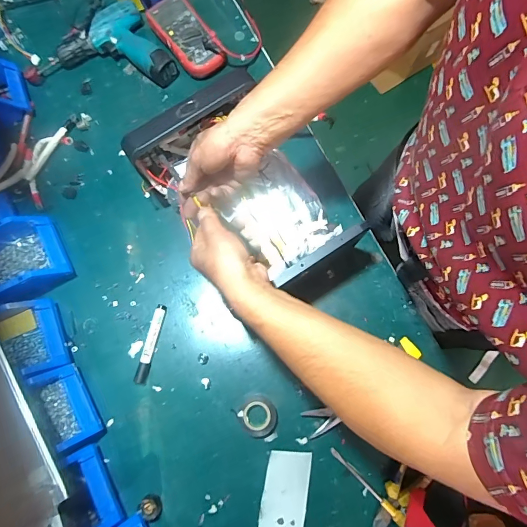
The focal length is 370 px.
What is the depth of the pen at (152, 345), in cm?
61.9
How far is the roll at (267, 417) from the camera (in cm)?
58.2
